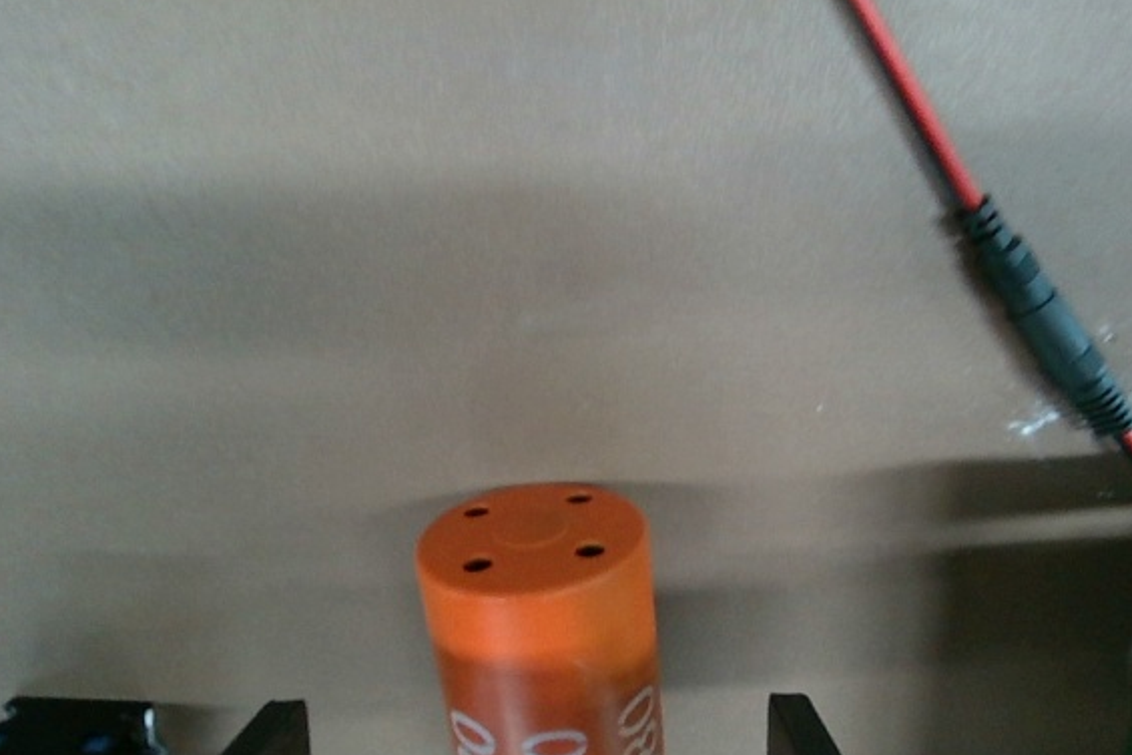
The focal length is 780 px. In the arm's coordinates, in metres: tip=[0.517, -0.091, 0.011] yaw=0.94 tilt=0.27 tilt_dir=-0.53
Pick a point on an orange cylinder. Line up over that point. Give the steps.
Orange cylinder: at (542, 683)
Where the gripper would land: (543, 714)
Gap right in the image ≈ 0.002 m
Gap up in the image ≈ 0.025 m
Image right, in the arm's axes = (cos(yaw), sin(yaw)) = (cos(0.94), sin(0.94)) = (0.590, 0.808)
Image up, in the arm's axes = (-sin(yaw), cos(yaw)) = (-0.808, 0.590)
Move = gap right × image right + gap up × image up = 0.002 × (0.590, 0.808) + 0.025 × (-0.808, 0.590) = (-0.019, 0.016) m
Target = tip + move = (0.517, -0.091) + (-0.019, 0.016) = (0.498, -0.075) m
Length of the move = √((-0.019)² + 0.016²) = 0.025 m
Lined up before the move (within 0.02 m)? 0.025 ≥ 0.02, so no
